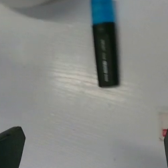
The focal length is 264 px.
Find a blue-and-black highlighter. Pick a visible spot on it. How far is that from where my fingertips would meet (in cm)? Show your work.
Where the fingertips would meet: pixel (92, 134), depth ~ 14.9 cm
Blue-and-black highlighter: pixel (104, 41), depth ~ 29.9 cm
Forward = object depth - fingertip depth = 29.9 - 14.9 = 15.0 cm
Right of the fingertips ~ 0.8 cm
Down from the fingertips ~ -8.6 cm
Distance = sqrt(forward**2 + right**2 + down**2) = sqrt(15.0**2 + 0.8**2 + (-8.6)**2) = 17.3 cm
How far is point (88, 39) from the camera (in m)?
0.318
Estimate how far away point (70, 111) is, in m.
0.318
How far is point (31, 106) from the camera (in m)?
0.329
